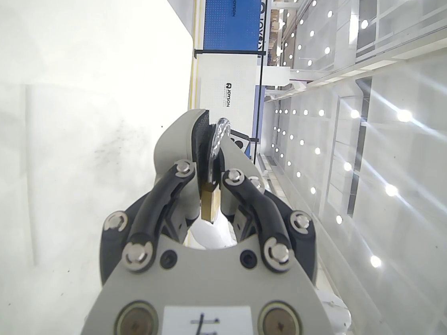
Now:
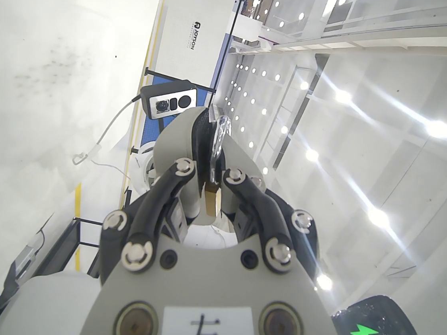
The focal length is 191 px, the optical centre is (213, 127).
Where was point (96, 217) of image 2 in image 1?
hidden
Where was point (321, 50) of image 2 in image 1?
[360, 75]
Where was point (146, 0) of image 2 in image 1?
[178, 80]
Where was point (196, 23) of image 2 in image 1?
[228, 84]
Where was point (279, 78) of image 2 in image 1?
[324, 113]
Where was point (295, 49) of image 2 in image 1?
[331, 81]
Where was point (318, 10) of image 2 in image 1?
[343, 40]
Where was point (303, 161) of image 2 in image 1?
[383, 200]
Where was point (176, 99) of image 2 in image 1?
hidden
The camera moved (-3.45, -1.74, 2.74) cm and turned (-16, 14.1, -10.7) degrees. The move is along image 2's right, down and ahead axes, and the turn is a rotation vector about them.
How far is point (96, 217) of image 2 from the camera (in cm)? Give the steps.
In image 1: hidden, so can't triangulate
Depth ≈ 263.1 cm
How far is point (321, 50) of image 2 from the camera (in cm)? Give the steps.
In image 1: (360, 75)
Lens distortion: too large to triangulate
Depth ≈ 455.1 cm
